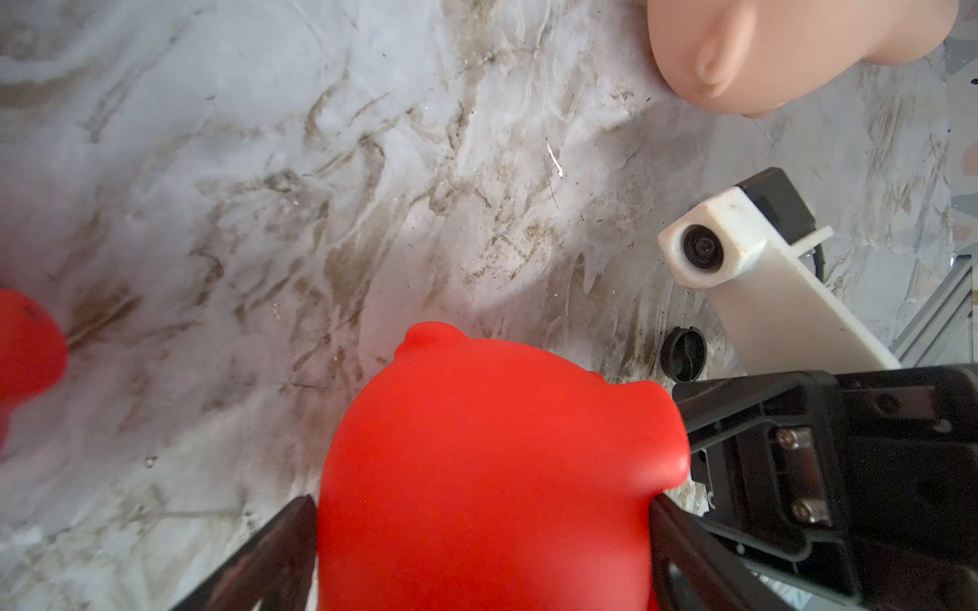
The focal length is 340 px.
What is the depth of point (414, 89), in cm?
14.5
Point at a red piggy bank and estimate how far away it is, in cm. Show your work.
Location: (500, 463)
Edges: (324, 466), (688, 466)
Size in the image = 688 - 324 = 364 px
Actual size: about 9.1 cm
Distance = focal length * actual size / size in the image = 340 * 9.1 / 364 = 8.5 cm
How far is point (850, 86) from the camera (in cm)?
27.9
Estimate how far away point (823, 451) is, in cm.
10.9
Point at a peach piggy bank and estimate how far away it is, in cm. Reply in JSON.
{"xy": [741, 54], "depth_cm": 13.9}
